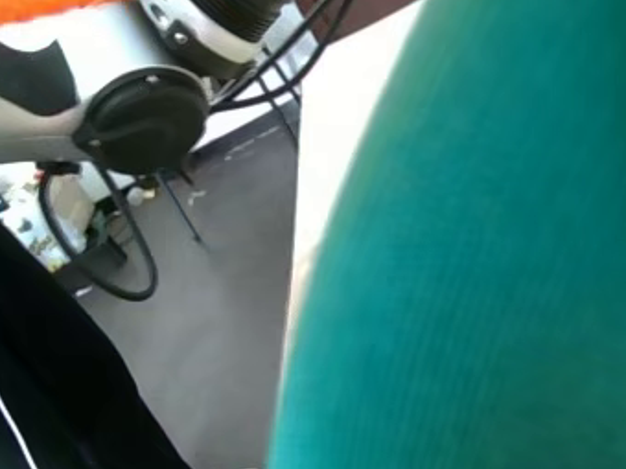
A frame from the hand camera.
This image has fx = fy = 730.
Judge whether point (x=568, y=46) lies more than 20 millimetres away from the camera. yes
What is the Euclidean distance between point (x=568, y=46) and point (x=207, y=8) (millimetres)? roughly 289 millimetres
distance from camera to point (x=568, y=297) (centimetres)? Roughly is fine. roughly 6 centimetres
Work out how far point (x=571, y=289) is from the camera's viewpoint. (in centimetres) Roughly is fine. roughly 6 centimetres
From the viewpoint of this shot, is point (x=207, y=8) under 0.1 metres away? no
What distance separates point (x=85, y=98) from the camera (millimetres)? roughly 321 millimetres
